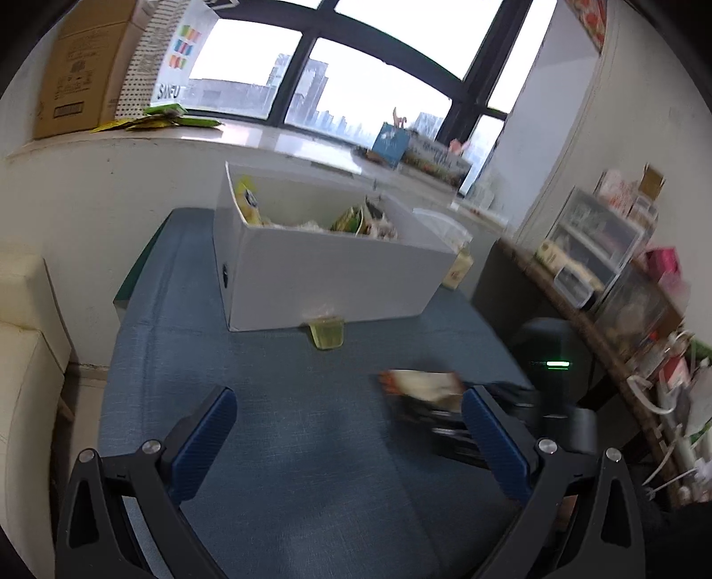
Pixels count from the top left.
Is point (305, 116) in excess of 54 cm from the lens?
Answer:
yes
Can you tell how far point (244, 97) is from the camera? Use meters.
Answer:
0.715 m, roughly.
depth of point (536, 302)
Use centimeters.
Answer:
Roughly 115.3 cm.
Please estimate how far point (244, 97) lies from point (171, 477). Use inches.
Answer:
43.3 in
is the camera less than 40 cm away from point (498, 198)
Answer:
no
